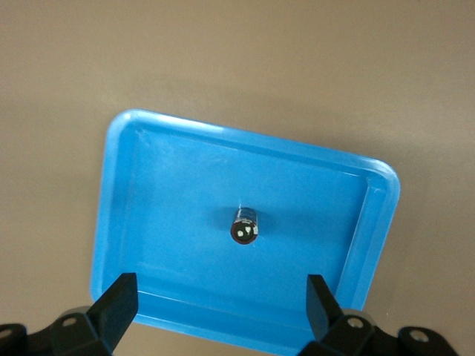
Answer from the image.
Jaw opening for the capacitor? About 2.7 centimetres.
